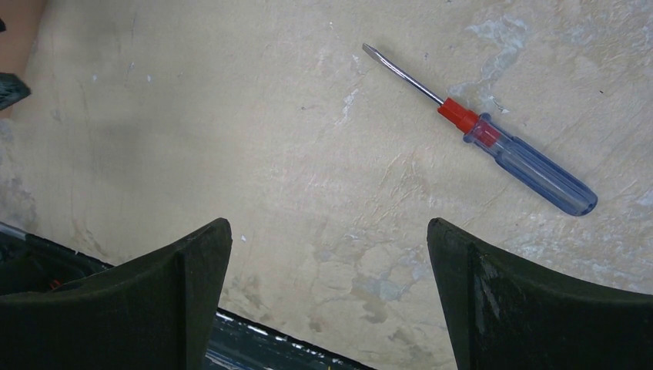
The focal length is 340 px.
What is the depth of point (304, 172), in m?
0.27
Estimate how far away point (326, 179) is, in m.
0.26
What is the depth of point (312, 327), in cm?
32.0
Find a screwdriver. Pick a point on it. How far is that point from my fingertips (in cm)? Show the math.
Where the fingertips would meet: at (329, 224), depth ≈ 15.0 cm
Screwdriver: at (520, 159), depth ≈ 19.0 cm
Ahead = object depth - fingertip depth = 19.0 - 15.0 = 4.0 cm
Right of the fingertips ≈ 10.9 cm
Down from the fingertips ≈ -3.3 cm
Total distance = √(ahead² + right² + down²) = √(4.0² + 10.9² + (-3.3)²) = 12.1 cm
